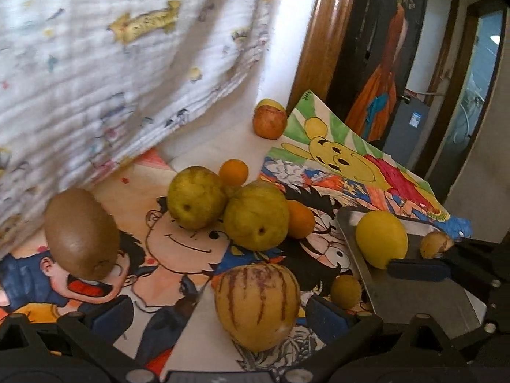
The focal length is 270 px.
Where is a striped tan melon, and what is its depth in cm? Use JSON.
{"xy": [257, 297], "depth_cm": 14.0}
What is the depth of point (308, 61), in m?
0.46
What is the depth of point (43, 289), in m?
0.16
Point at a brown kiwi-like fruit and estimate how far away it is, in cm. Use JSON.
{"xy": [82, 234], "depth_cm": 15.1}
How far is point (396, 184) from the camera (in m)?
0.45
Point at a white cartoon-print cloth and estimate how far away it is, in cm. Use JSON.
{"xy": [51, 82], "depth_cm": 10.9}
